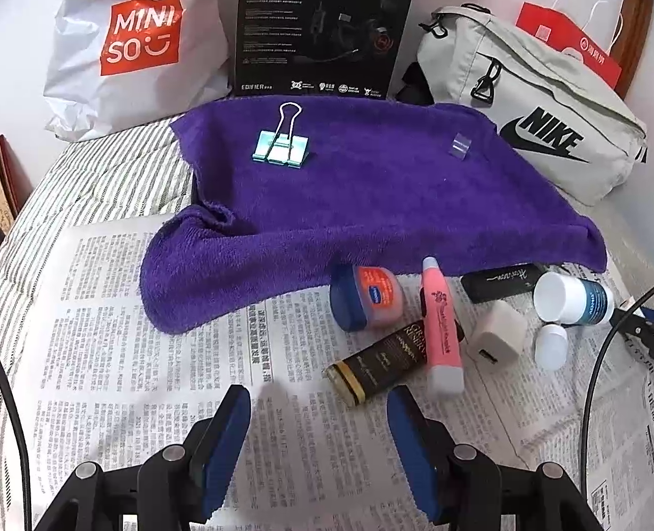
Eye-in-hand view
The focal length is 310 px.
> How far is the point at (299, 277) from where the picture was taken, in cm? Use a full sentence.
The camera is separated from the point at (299, 277) by 16.4 cm.
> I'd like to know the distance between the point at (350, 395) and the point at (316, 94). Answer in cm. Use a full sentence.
The distance separating the point at (350, 395) and the point at (316, 94) is roughly 39.2 cm.
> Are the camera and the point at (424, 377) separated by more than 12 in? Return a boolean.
False
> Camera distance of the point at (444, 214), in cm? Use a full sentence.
Along the camera's viewing axis, the point at (444, 214) is 23.6 cm out.
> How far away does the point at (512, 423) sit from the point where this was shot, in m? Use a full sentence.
The point at (512, 423) appears at a camera distance of 0.132 m.
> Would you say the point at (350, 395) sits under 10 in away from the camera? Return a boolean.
True
